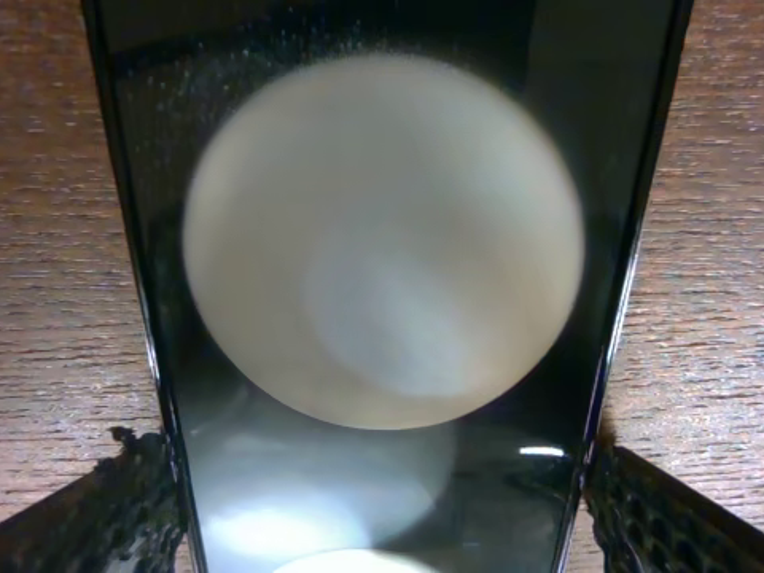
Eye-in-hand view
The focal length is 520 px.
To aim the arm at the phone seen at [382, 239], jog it 0.1 centimeters to the left and 4.6 centimeters up.
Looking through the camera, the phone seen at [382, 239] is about 7.4 centimeters away.
